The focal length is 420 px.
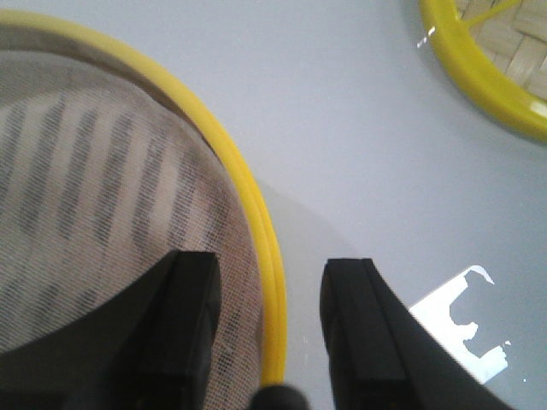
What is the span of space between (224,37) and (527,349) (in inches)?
10.68

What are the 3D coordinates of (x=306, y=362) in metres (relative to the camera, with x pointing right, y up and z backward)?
(0.019, -0.104, -0.248)

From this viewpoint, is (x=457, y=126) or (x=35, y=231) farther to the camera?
(x=457, y=126)

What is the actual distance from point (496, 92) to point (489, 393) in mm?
231

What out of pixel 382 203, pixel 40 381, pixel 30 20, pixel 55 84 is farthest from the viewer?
pixel 382 203

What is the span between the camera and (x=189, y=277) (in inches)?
3.96

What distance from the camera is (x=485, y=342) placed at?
0.816 feet

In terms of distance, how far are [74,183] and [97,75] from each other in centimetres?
4.6

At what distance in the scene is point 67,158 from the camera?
0.587ft

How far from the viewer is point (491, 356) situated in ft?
0.81

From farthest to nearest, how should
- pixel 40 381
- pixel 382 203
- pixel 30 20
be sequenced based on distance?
pixel 382 203 → pixel 30 20 → pixel 40 381

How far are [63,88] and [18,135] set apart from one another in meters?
0.03

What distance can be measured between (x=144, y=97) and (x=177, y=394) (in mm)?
134

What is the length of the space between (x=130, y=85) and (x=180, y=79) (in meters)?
0.11

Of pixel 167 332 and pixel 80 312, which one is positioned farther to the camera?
pixel 80 312

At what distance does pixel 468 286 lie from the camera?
0.835 ft

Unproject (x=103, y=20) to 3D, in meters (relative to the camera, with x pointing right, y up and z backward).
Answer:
(-0.116, 0.113, -0.288)

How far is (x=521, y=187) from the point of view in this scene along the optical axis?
0.26 m

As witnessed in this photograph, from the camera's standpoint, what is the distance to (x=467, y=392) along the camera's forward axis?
0.218ft

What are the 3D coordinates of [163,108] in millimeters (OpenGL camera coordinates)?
(-47, 33, -178)

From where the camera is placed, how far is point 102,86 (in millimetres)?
176

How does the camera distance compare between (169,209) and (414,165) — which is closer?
(169,209)

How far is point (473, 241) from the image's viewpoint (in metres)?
0.26
